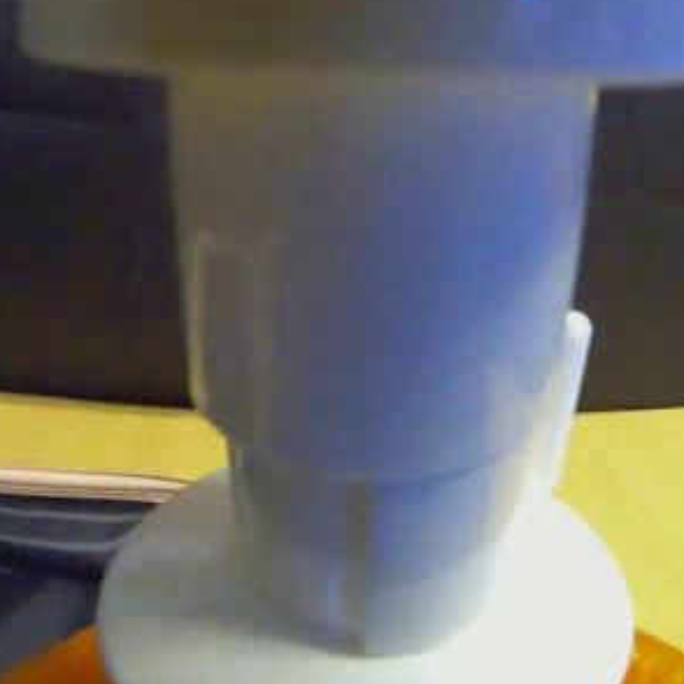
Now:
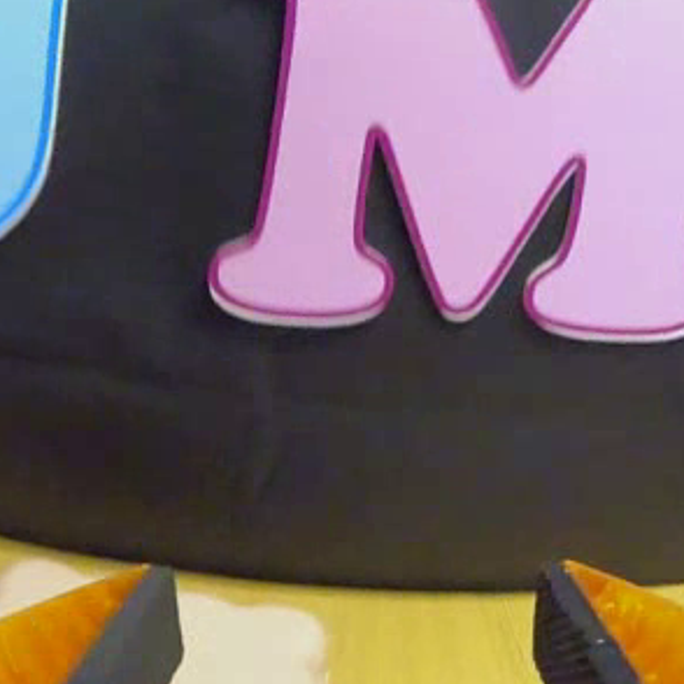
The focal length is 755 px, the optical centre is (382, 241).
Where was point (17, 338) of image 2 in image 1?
out of view
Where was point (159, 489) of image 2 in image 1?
[22, 273]
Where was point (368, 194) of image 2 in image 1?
out of view
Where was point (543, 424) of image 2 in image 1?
hidden
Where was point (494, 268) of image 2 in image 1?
out of view
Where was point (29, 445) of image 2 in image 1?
out of view
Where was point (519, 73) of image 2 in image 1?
out of view
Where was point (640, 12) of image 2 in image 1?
out of view
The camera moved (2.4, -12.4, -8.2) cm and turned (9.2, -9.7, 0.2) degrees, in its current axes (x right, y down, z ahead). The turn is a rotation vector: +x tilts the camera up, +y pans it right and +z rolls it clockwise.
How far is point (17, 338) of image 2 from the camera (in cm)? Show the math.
In image 1: out of view, so can't triangulate
Depth ≈ 47.3 cm
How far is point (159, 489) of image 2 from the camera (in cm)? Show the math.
In image 1: (22, 273)
Lens distortion: too large to triangulate
Depth ≈ 54.0 cm
